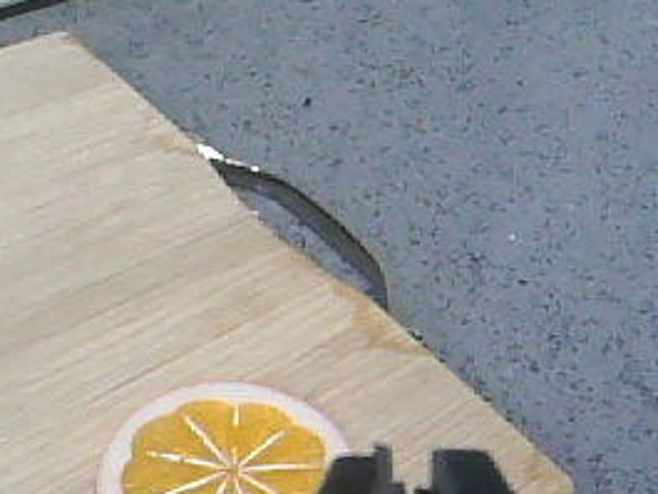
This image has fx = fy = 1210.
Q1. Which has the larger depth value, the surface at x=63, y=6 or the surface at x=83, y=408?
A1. The surface at x=63, y=6

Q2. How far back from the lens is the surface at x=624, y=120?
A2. 0.437 m

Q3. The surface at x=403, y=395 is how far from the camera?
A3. 0.307 m

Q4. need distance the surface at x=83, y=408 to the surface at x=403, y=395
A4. 0.078 m

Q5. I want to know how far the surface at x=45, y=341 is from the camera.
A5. 0.314 m

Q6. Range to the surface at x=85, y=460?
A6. 0.287 m

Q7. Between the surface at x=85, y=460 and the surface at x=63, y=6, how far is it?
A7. 0.231 m

